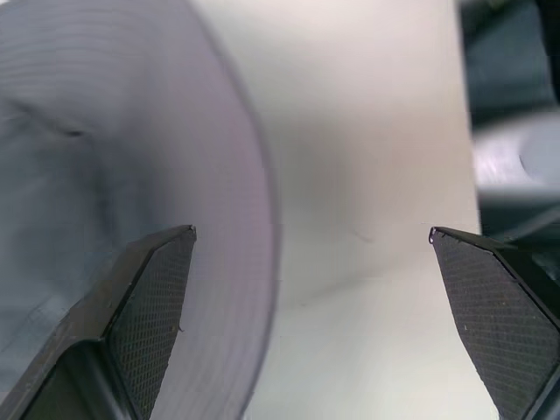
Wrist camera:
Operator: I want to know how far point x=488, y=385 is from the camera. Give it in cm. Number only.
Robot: 7.6
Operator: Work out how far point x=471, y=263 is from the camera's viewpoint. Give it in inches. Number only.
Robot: 3.3
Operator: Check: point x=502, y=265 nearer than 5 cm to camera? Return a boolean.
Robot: false
